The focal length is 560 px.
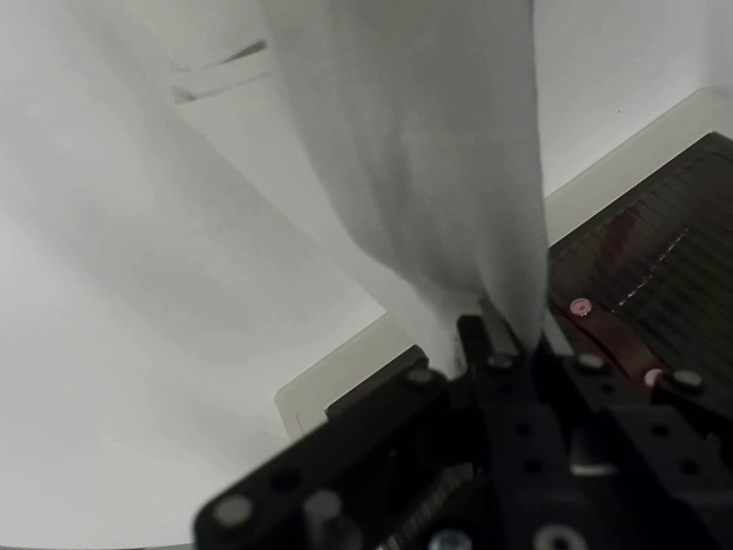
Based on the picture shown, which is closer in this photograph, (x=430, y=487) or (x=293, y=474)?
(x=293, y=474)

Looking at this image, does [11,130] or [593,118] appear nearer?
[11,130]

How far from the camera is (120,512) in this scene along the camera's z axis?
512 millimetres

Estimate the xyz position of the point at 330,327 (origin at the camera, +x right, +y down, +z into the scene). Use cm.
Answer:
(-2.9, 4.4, 46.9)

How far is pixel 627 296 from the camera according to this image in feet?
1.224

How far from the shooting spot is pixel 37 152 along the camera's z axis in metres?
0.315

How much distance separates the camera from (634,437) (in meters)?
0.093

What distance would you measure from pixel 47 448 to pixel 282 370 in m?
0.180

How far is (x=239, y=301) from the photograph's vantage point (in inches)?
16.55

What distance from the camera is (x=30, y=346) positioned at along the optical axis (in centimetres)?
38.5

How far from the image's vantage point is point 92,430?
44.6 centimetres

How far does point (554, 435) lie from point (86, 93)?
302 millimetres

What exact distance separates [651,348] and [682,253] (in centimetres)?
7.6

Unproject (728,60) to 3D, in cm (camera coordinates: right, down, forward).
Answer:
(30.7, -18.2, 45.5)

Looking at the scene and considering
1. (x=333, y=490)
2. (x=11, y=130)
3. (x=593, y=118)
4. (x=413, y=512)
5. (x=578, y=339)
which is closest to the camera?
(x=333, y=490)

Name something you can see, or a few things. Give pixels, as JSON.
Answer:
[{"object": "towel", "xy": [437, 168]}]

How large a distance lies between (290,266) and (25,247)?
161mm

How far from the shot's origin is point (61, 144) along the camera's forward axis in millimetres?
317
